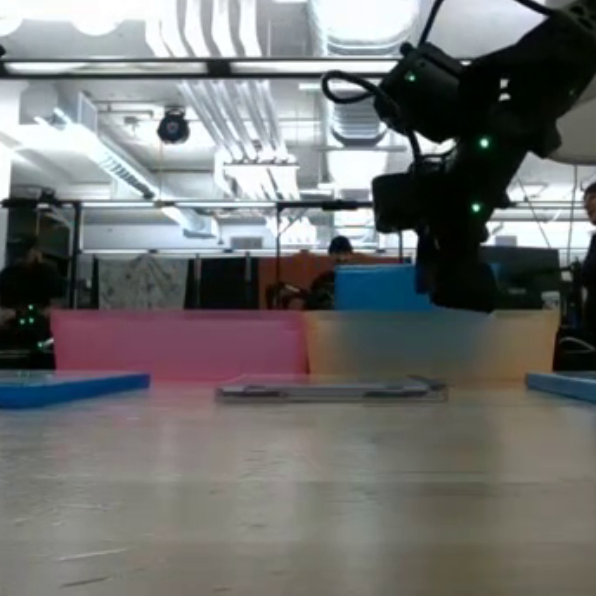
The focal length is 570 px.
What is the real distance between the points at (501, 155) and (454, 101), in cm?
5.9
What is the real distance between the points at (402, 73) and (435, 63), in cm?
3.4
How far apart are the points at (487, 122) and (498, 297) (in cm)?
14.4
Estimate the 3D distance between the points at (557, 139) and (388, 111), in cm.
14.3
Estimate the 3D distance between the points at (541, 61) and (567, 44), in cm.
2.3
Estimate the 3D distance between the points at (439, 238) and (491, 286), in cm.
6.8
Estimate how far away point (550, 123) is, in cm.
43.5
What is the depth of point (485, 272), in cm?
48.7
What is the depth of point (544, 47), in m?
0.426
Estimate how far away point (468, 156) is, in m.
0.463
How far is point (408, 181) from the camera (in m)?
0.510
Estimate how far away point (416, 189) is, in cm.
50.1
